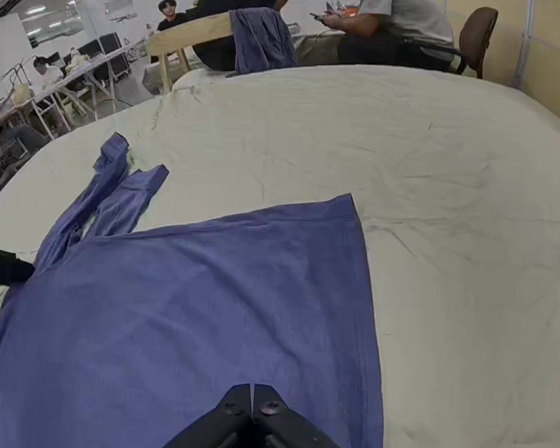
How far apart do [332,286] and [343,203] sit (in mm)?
114

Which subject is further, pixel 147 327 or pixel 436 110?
pixel 436 110

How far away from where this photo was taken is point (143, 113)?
0.734 meters

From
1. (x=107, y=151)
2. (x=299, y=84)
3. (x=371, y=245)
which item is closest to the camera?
(x=371, y=245)

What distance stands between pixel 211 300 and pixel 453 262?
245 mm

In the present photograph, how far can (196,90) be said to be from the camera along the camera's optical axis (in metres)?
0.788

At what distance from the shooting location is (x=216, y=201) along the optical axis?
35.5 centimetres

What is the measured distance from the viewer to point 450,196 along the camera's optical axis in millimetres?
312

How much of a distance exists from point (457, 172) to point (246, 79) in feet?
2.199

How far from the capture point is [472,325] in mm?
195

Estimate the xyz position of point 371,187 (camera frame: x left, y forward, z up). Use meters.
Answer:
(-0.115, 0.336, 0.048)

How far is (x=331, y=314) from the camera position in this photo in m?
0.223

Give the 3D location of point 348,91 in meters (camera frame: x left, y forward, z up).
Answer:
(-0.165, 0.599, 0.316)

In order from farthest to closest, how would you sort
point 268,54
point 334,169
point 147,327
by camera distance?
point 268,54
point 334,169
point 147,327

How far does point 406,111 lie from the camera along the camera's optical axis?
502 mm

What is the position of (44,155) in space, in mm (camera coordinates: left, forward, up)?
(875, 766, 308)

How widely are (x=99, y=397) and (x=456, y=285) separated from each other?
356 mm

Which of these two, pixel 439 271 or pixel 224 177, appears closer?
pixel 439 271

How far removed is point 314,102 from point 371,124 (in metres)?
0.154

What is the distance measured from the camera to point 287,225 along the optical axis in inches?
11.96

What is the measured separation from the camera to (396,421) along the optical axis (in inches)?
6.04

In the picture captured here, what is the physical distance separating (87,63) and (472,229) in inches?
66.54
